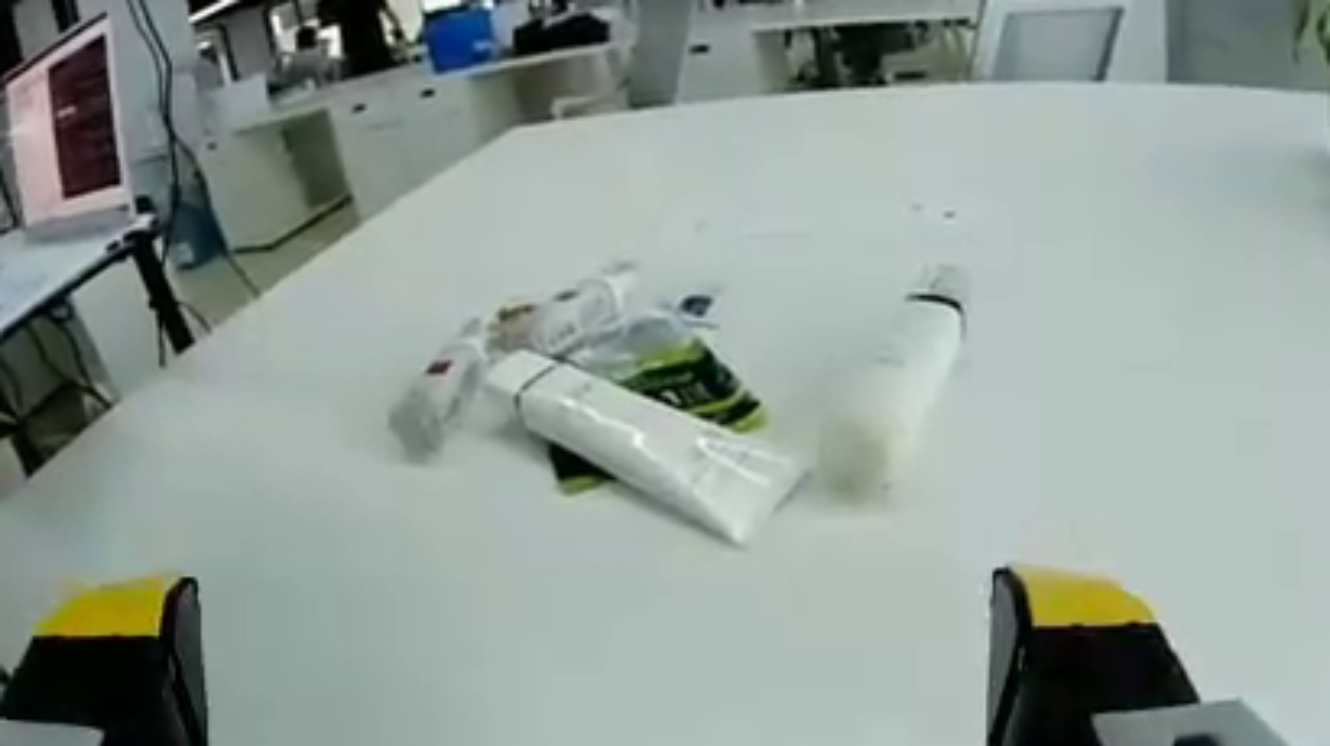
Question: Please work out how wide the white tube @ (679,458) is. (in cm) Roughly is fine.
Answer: Around 4 cm across.

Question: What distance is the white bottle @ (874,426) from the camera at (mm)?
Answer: Around 284 mm.

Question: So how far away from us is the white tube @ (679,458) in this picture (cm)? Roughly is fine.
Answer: Depth: 32 cm.

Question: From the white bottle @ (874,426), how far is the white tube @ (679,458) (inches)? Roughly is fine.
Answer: It comes to 4 in.

